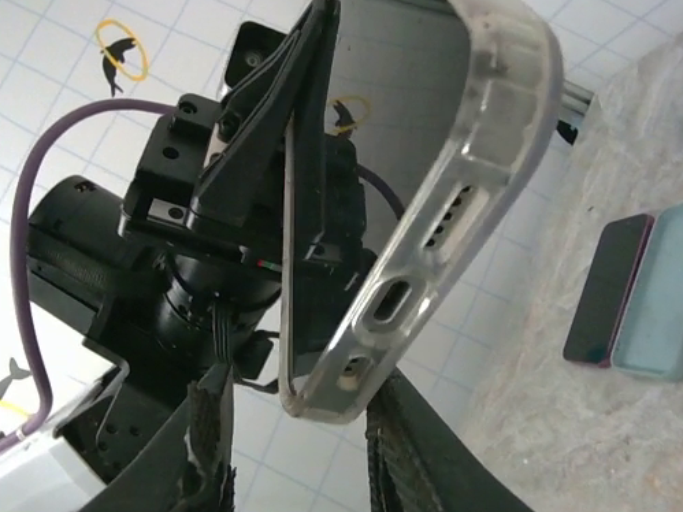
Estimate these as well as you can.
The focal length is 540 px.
(1) lateral offset of the teal case at x=669, y=305 from the gripper fingers?
a. 292 millimetres left
b. 292 millimetres right
Solution: b. 292 millimetres right
(2) Distance the end effector must still advance to come level with the teal case at x=669, y=305?
a. 166 millimetres
b. 269 millimetres
Solution: b. 269 millimetres
